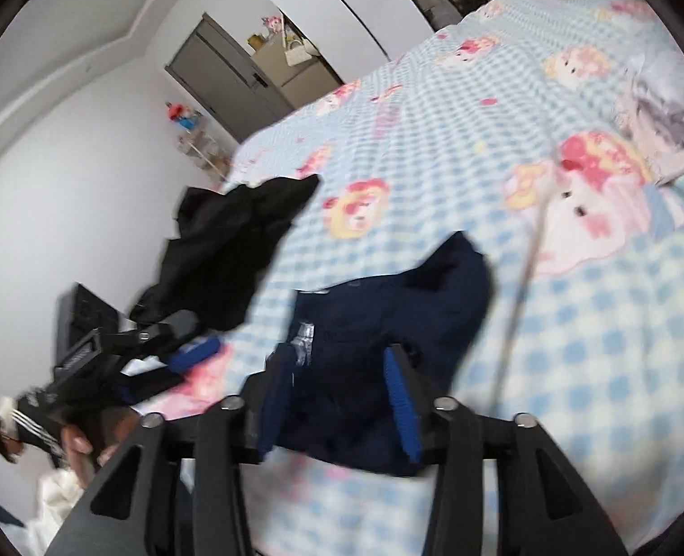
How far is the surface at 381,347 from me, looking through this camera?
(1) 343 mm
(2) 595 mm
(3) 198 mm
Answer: 3
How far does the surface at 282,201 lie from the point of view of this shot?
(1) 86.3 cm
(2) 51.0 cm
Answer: 2
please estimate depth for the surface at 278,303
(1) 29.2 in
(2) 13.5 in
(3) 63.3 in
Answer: 2
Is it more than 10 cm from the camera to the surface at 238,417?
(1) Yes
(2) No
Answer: 2
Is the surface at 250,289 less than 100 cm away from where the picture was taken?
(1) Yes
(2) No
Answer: 1
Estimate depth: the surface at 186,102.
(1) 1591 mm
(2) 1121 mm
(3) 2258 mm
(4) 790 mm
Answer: 3
